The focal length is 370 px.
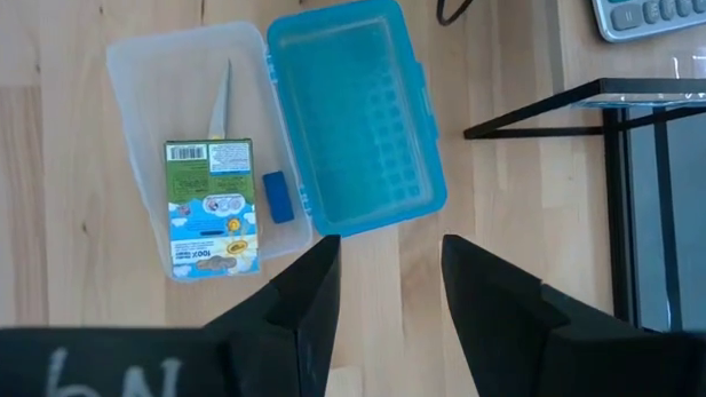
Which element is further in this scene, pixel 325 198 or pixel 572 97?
pixel 325 198

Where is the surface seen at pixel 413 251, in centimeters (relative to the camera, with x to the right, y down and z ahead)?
(6.6, 5.8, 40.6)

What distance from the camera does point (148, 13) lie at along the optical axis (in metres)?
0.341

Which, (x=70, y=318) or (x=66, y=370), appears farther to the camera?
(x=70, y=318)

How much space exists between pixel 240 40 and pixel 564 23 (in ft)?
0.943

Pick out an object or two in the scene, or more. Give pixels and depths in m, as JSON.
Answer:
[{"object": "crayon box", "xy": [212, 207], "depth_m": 0.313}, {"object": "pale thin blade", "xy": [220, 98], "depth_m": 0.355}, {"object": "blue eraser", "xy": [278, 198], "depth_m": 0.360}]

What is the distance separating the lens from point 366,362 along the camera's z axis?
389 mm

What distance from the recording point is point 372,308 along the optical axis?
1.287ft

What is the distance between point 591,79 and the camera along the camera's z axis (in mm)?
288

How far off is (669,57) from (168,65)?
44.1cm

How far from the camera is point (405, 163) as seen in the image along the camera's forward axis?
0.388 meters

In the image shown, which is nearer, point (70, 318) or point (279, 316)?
point (279, 316)

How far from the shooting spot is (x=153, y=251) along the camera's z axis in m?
0.338

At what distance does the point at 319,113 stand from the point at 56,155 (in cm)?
24.0

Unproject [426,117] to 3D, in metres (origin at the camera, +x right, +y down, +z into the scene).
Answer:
(0.073, -0.082, 0.371)

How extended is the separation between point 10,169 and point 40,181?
0.024 metres

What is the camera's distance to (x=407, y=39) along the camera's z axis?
36.4 cm

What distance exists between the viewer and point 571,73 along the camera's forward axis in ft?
0.932
